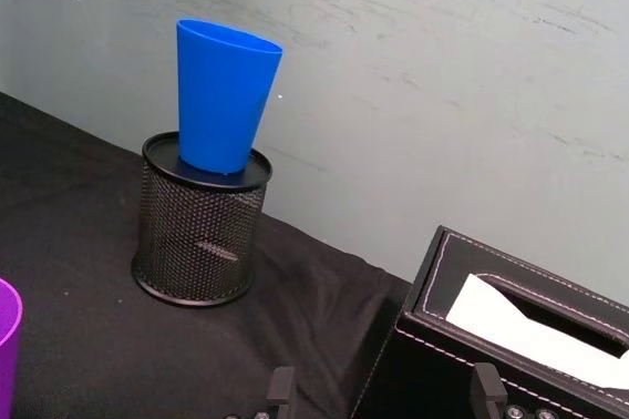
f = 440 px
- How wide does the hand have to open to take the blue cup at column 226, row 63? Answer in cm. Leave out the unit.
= 5.1
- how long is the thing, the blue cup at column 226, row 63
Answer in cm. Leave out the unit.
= 9.4
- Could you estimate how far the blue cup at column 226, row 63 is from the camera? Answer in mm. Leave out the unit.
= 241
